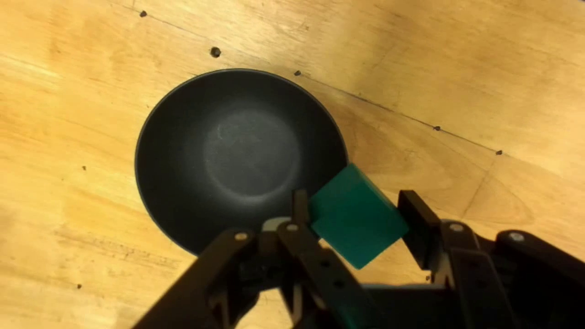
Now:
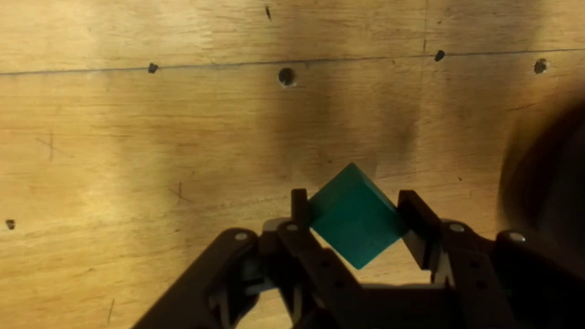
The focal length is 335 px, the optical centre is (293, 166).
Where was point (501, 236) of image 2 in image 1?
on the gripper
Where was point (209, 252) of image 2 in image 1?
on the gripper
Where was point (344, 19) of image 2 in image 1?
out of view
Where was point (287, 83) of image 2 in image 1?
out of view
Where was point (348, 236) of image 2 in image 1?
moved
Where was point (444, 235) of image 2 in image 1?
on the gripper
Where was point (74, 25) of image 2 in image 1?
out of view
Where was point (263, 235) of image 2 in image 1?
on the gripper
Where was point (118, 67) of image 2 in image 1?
out of view
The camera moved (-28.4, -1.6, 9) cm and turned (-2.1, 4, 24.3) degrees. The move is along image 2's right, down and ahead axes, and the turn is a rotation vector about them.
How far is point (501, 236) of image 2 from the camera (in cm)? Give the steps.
Same point in image 1: it moves with the camera, so can't triangulate
Depth ≈ 12.0 cm
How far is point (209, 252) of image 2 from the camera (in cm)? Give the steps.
Same point in image 1: it moves with the camera, so can't triangulate
Depth ≈ 10.8 cm
